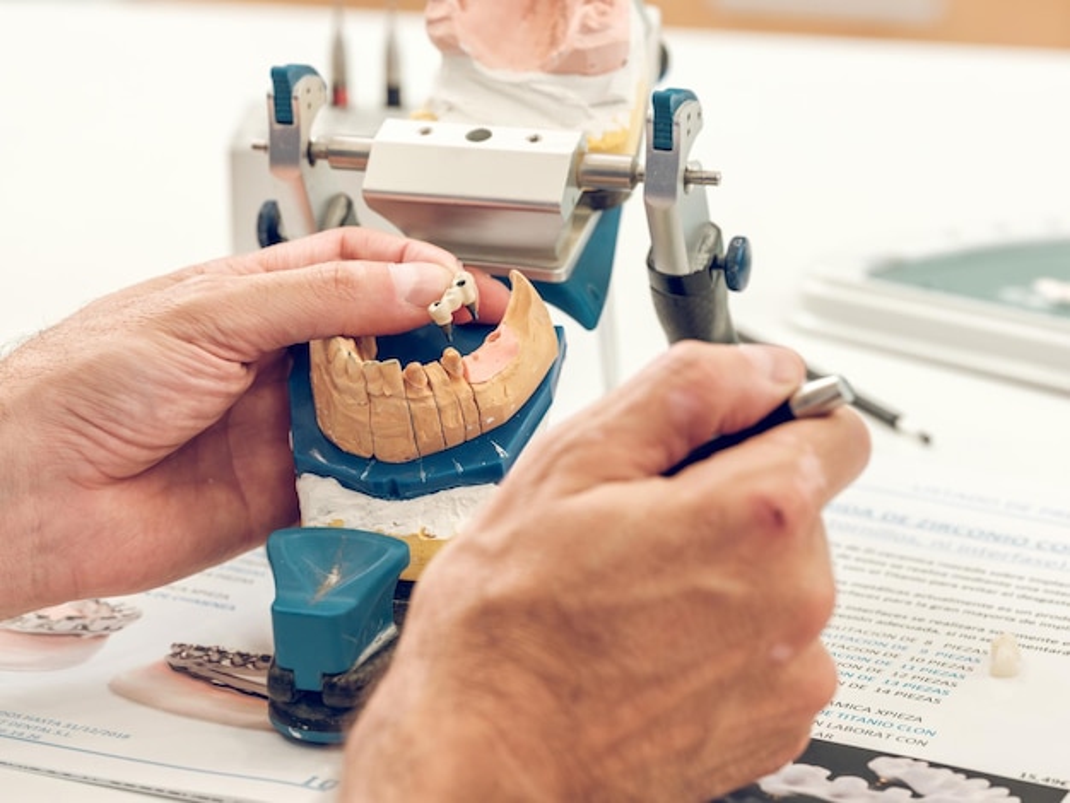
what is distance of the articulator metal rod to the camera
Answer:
614 mm
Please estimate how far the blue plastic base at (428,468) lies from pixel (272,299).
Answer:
59 mm
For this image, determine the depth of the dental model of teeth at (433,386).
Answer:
558 mm
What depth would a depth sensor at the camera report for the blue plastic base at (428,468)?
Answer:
563 mm
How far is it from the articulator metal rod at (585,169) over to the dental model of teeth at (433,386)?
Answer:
89 mm
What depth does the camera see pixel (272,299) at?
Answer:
573 mm
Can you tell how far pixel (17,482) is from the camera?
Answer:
580 mm
